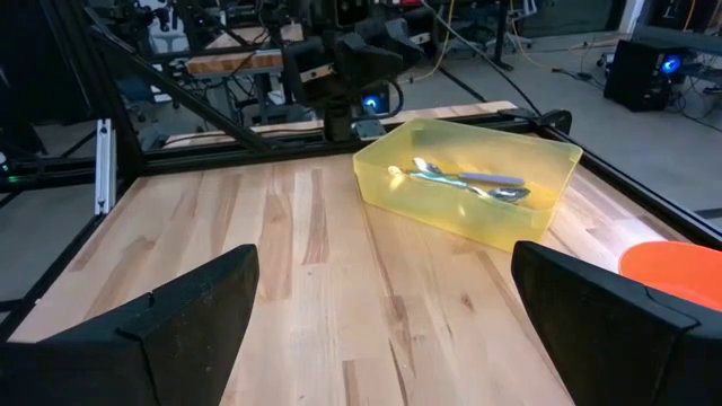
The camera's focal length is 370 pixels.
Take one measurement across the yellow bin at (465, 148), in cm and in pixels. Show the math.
Physical size ~ 27.6 cm
Edge pixels: (354, 160), (557, 201)
Size in the image = sqrt((557 - 354)**2 + (201 - 160)**2) = 207 px
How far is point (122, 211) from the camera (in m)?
0.54
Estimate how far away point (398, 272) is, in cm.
40.0
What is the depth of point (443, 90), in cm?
352.4
